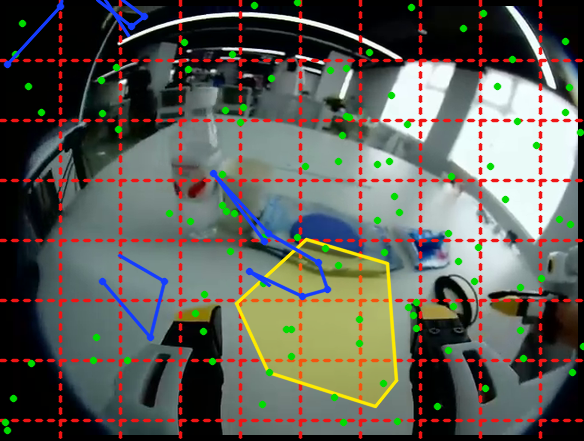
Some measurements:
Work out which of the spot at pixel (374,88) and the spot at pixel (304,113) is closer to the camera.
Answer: spot at pixel (304,113)
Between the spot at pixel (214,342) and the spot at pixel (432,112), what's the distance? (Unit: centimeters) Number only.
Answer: 360.8
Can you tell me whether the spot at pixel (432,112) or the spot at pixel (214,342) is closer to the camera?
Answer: spot at pixel (214,342)
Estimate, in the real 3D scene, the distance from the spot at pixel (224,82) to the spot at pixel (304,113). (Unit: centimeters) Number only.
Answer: 269.6
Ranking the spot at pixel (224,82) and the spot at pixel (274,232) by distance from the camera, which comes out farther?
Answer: spot at pixel (224,82)
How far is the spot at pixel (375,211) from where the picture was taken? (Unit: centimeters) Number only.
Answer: 40.4
